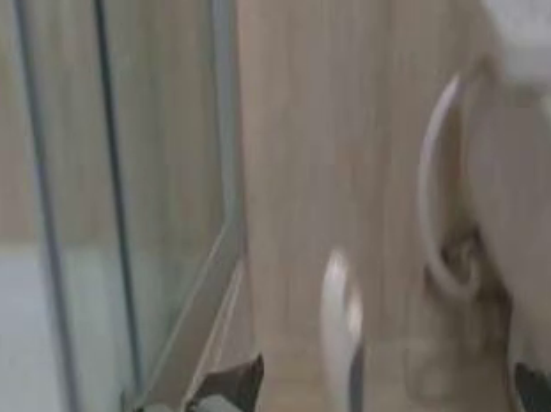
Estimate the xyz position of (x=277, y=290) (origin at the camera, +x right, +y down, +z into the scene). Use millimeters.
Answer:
(4, 106, 977)

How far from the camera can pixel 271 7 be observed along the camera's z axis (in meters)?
0.897

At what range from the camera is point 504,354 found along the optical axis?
943 millimetres

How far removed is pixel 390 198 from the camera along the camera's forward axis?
0.927 m

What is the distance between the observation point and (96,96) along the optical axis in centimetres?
55.7

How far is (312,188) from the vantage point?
0.934 meters

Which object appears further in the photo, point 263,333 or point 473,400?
point 263,333

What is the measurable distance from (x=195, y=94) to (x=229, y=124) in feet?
0.227

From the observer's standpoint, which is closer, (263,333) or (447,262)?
(447,262)

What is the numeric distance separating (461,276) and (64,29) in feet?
2.026

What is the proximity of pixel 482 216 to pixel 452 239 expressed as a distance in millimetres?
173

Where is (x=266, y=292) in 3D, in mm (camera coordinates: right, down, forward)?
(-13, 109, 981)

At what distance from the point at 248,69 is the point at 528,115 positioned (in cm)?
48.6

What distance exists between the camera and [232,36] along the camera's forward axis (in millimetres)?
908

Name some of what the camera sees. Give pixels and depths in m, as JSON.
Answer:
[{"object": "handle", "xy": [342, 315], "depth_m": 0.314}]

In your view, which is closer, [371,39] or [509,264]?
[509,264]

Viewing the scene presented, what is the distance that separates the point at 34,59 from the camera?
50.3 cm

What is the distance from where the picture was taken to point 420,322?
956 millimetres
